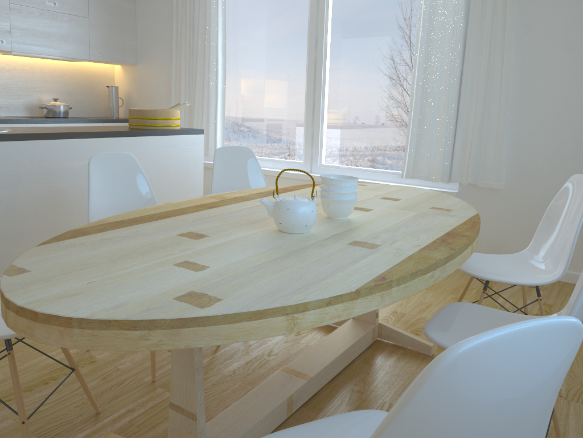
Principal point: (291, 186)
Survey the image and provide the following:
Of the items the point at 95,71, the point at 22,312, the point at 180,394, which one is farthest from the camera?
the point at 95,71

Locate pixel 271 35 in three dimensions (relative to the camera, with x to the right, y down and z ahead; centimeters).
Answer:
(-19, -143, 478)

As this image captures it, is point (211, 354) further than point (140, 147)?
No

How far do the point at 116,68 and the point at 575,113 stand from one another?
15.6ft

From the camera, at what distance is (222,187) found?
116 inches

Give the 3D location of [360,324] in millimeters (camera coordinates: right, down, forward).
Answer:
(341, 677, 2481)

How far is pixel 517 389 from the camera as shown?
24.1 inches

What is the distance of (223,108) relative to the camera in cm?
504

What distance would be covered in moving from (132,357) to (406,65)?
3.01m

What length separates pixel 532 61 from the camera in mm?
3499

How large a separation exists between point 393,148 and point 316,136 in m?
0.74

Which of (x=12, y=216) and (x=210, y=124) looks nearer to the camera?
(x=12, y=216)

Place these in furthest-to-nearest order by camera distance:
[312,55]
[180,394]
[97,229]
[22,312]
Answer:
[312,55]
[97,229]
[180,394]
[22,312]

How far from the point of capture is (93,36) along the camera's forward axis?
521 centimetres

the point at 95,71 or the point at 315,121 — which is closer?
the point at 315,121

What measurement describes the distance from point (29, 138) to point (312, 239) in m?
1.93

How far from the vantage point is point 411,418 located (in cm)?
57

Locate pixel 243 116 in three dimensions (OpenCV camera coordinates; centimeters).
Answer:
(-48, -71, 506)

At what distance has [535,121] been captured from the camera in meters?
3.53

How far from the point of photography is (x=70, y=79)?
5477 mm

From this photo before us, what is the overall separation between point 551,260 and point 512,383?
1.81m

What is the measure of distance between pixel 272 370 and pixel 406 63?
9.19ft

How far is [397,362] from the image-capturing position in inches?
91.3
